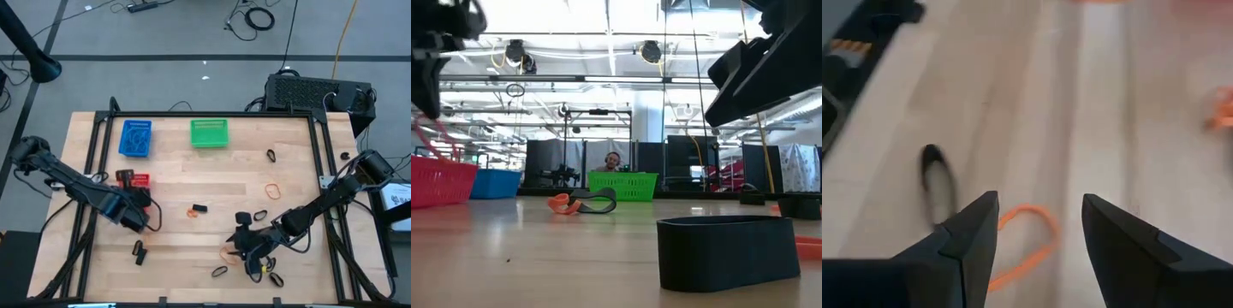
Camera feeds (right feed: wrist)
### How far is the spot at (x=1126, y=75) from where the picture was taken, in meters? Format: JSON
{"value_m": 0.25}

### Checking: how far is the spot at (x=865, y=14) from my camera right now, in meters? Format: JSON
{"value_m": 0.28}

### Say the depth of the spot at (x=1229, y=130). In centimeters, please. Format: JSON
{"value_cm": 22}

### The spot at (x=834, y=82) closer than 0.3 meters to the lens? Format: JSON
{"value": true}

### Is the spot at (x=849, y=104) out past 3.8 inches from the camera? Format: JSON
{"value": true}

